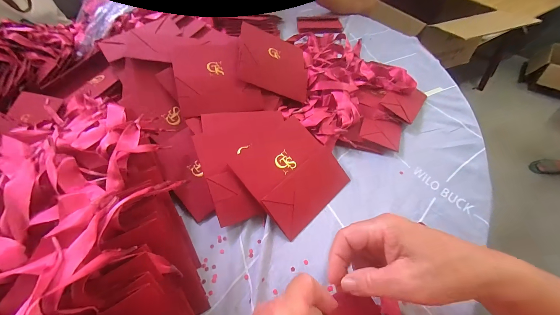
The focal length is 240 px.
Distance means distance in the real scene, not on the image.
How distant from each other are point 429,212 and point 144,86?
49.0 cm

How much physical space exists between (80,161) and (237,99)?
0.785 ft

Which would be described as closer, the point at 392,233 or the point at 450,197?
the point at 392,233

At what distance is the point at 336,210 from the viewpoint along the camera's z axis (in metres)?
0.350

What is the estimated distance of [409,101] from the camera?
19.05 inches

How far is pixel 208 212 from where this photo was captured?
34.7 centimetres

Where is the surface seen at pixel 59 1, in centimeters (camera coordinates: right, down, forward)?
(-82.8, -58.7, 89.8)

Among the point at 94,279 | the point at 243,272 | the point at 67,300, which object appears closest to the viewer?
the point at 67,300

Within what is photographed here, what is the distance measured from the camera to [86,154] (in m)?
0.265

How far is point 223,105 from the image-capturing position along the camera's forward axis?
40.9 centimetres

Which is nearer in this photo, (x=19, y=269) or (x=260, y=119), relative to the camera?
(x=19, y=269)

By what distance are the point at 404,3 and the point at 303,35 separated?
1168mm

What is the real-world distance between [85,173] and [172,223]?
10.3 cm

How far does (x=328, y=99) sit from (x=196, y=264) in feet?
1.132

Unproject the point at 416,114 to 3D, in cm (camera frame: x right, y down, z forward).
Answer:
(26.8, -8.5, 46.8)

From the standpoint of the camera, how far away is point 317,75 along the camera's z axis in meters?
0.481

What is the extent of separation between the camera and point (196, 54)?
17.21 inches

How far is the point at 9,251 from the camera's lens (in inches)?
7.23

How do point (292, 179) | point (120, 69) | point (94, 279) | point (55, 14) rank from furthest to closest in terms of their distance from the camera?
point (55, 14)
point (120, 69)
point (292, 179)
point (94, 279)

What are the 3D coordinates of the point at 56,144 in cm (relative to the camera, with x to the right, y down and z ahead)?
(-23.2, -1.3, 24.8)

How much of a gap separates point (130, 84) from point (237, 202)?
0.279 metres

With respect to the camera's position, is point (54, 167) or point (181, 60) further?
point (181, 60)

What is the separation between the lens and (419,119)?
0.467 meters
